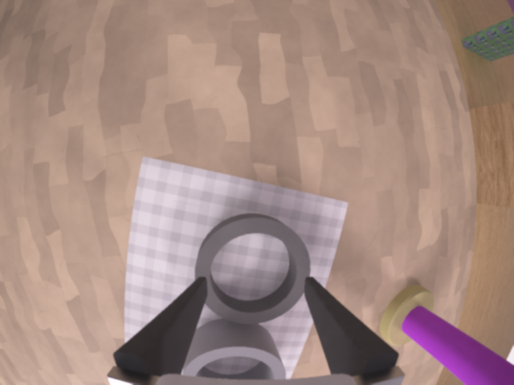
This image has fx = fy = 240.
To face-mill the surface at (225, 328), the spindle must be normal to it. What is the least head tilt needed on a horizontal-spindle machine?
0 deg
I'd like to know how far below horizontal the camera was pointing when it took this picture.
80 deg
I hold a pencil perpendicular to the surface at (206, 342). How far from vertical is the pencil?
90 deg
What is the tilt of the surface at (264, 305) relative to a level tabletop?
90 deg
